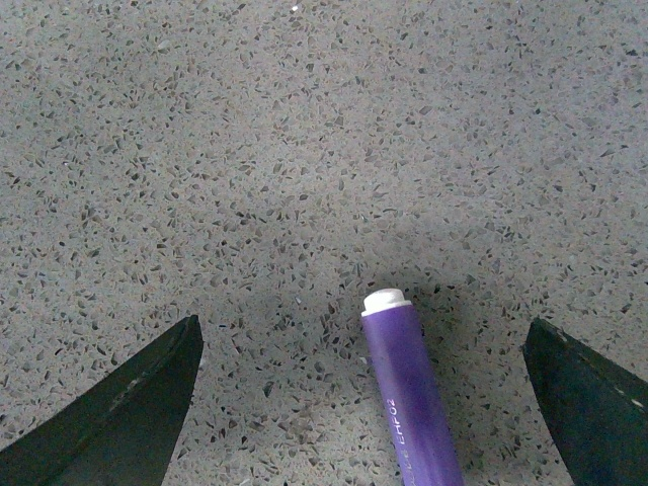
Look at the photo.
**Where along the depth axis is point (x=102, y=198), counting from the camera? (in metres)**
roughly 0.14 metres

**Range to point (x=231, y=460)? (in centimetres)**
roughly 12 centimetres

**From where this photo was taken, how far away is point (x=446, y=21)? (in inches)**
roughly 6 inches

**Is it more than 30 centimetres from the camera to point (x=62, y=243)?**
no

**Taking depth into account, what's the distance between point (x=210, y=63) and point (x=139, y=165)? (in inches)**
roughly 2 inches

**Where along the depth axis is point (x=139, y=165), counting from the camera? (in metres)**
roughly 0.14 metres

